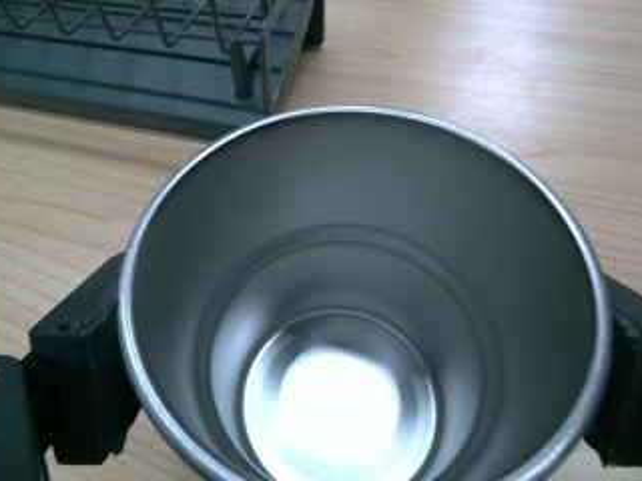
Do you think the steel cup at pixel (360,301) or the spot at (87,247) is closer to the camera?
The steel cup at pixel (360,301).
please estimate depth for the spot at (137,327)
Depth: 6.3 centimetres.
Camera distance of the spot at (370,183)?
That's 9.3 centimetres.
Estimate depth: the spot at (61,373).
It's 6.3 centimetres away.
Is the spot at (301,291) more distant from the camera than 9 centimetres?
Yes.
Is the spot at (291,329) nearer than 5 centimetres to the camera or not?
No.
